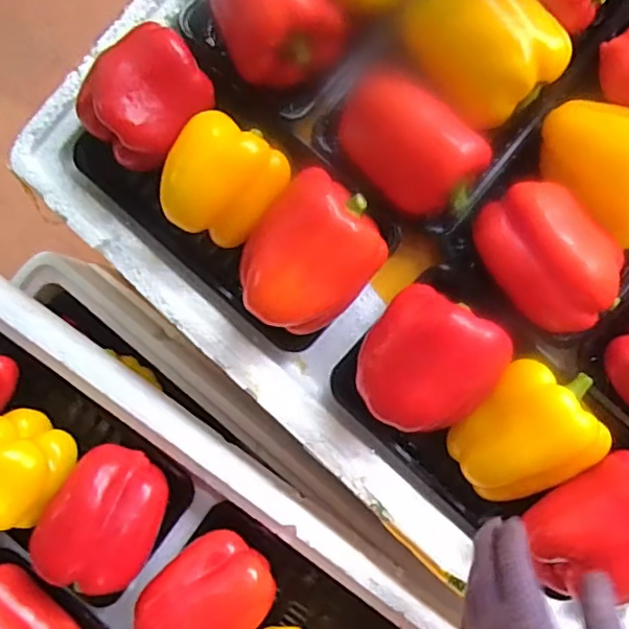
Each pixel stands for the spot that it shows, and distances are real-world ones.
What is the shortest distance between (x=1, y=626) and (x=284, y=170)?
0.397 m

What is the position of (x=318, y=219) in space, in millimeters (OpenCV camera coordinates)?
(2, -63, 399)

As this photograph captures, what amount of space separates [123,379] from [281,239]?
197 mm

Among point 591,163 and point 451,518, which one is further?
point 451,518

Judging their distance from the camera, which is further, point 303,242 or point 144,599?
point 144,599

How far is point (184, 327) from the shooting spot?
1.513ft

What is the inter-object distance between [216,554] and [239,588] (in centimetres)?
3.2

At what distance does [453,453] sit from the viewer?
1.445ft

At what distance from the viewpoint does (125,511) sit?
1.477 feet

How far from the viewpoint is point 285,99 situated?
0.485 m

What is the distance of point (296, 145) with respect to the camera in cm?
47.8

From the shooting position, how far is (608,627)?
327mm

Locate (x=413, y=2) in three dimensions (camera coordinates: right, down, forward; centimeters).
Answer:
(7.4, -23.5, 45.4)

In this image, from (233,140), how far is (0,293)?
243 mm

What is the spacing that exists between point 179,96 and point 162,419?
246 mm

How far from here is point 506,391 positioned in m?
0.412

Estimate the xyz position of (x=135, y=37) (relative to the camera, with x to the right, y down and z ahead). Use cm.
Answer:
(-12.5, -19.3, 42.0)

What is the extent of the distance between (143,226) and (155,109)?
9.9 centimetres

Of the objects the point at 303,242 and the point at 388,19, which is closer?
the point at 303,242

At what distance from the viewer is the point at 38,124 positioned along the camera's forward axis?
1.562 ft

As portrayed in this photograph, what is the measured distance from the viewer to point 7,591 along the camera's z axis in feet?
1.528
